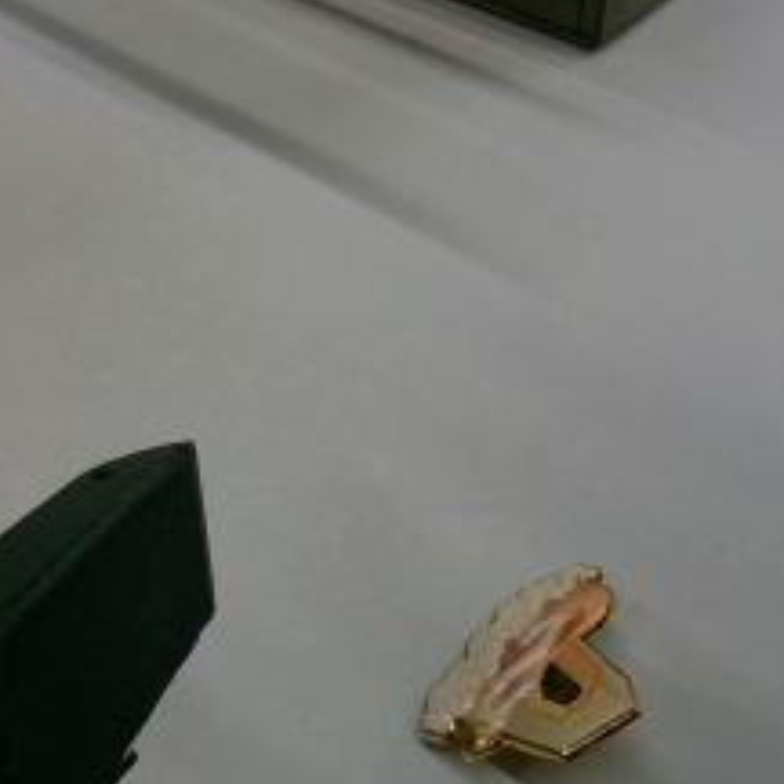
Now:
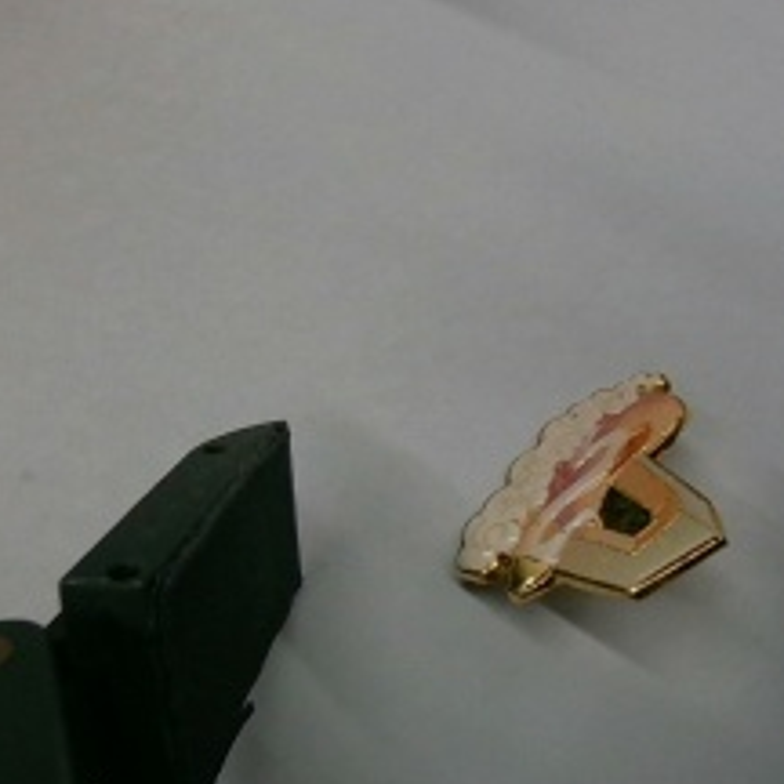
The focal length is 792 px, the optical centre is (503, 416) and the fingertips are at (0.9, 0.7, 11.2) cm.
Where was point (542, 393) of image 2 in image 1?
[497, 578]
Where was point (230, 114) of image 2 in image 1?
[245, 323]
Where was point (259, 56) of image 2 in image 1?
[272, 274]
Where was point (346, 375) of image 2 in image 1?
[333, 556]
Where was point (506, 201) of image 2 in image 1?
[474, 409]
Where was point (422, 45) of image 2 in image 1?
[409, 271]
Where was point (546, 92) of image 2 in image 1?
[510, 317]
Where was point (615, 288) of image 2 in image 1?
[561, 488]
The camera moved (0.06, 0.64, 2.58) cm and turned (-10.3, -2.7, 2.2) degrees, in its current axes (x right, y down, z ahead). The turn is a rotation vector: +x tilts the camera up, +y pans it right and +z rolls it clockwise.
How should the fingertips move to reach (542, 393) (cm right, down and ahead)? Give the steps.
In image 1: (497, 578)
Lens distortion: small
With the camera's turn undone = (497, 578) rotated by (10.3, 2.7, -2.2) degrees = (538, 433)
Disparity in y = 433 − 393 = 40 px
Pixels from centre = 433 − 416 = 17 px
Depth = (focal length × move down − pixels from centre × move ahead) / disparity = (792 × 0.64 − 17 × 2.58) / 40 = (506.88 − 43.86) / 40 = 463.02 / 40 = 11.6 cm
Right of the camera = (x − centre x) × depth / focal length = (542 − 503) × 11.6 / 792 = 0.6 cm
Down from the camera = (y − centre y) × depth / focal length = (393 − 416) × 11.6 / 792 = -0.3 cm
Offset = (right, down, depth) − fingertips = (0.6, -0.3, 11.6) − (0.9, 0.7, 11.2) = (-0.3, -1.0, 0.4) cm
Is that point where the fingertips would close? maybe
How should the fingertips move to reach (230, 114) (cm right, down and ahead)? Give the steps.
In image 1: (245, 323)
Lens distortion: small
With the camera's turn undone = (245, 323) rotated by (10.3, 2.7, -2.2) degrees = (271, 186)
Disparity in y = 186 − 114 = 72 px
Pixels from centre = 186 − 416 = -230 px
Depth = (focal length × move down − pixels from centre × move ahead) / disparity = (792 × 0.64 − (-230) × 2.58) / 72 = (506.88 − (-593.4)) / 72 = 1100.28 / 72 = 15.3 cm
Right of the camera = (x − centre x) × depth / focal length = (230 − 503) × 15.3 / 792 = -5.3 cm
Down from the camera = (y − centre y) × depth / focal length = (114 − 416) × 15.3 / 792 = -5.8 cm
Offset = (right, down, depth) − fingertips = (-5.3, -5.8, 15.3) − (0.9, 0.7, 11.2) = (-6.2, -6.5, 4.1) cm
Is that point where the fingertips would close? no
